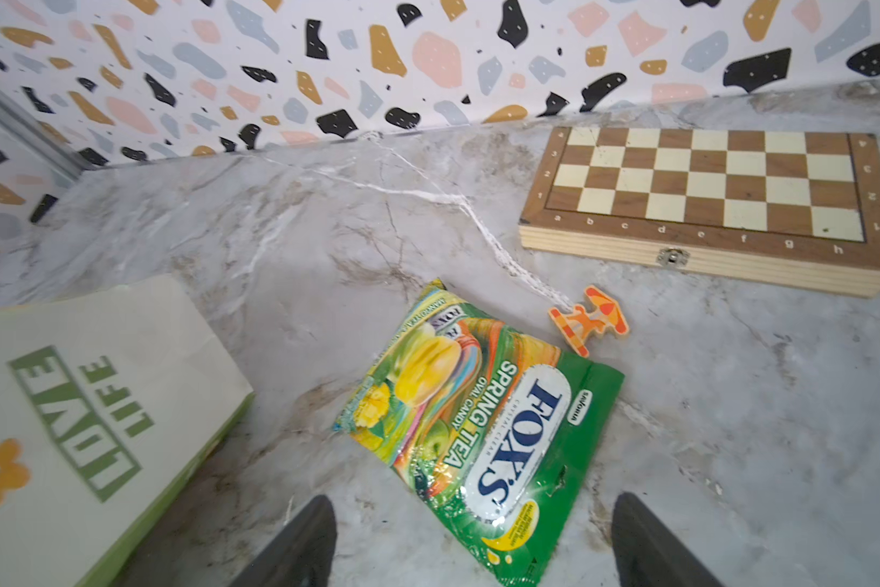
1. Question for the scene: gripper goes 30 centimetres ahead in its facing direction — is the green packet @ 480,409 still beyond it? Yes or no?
no
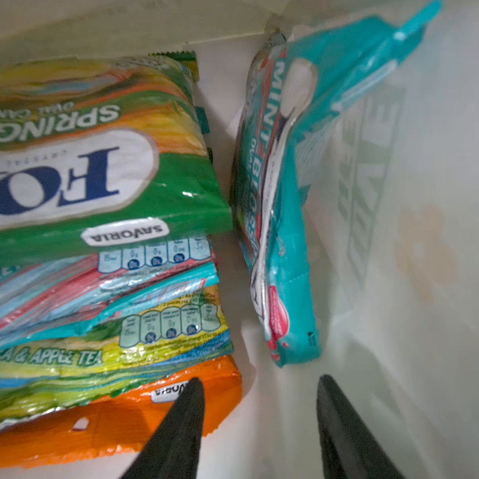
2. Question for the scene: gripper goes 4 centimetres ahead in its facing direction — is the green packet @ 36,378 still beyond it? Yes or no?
no
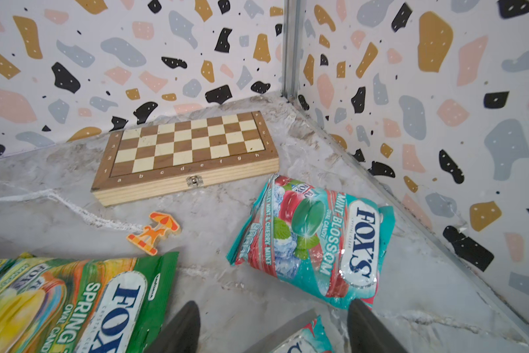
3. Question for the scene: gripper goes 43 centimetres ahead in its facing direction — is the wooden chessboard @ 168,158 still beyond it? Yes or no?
no
